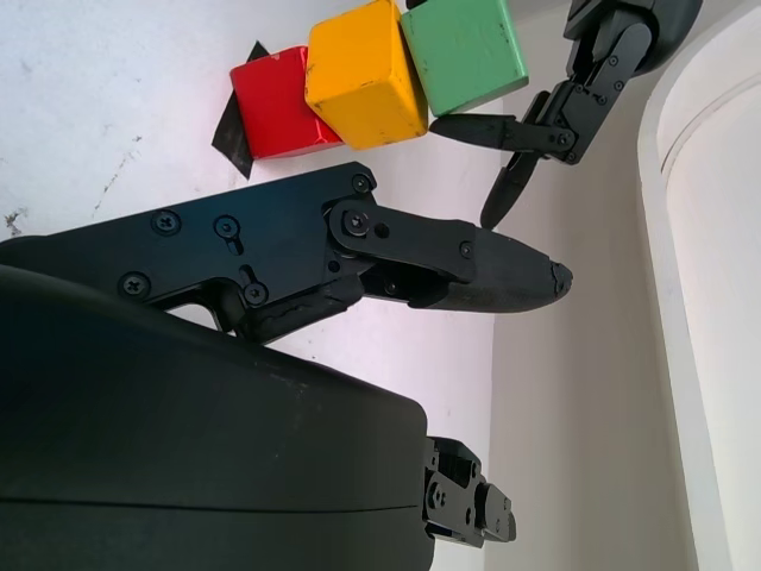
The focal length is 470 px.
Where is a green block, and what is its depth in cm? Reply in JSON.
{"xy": [464, 44], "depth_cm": 22.8}
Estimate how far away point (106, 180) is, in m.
0.187
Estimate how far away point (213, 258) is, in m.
0.076
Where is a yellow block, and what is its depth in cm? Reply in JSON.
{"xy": [363, 82], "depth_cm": 22.0}
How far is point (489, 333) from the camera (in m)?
0.730
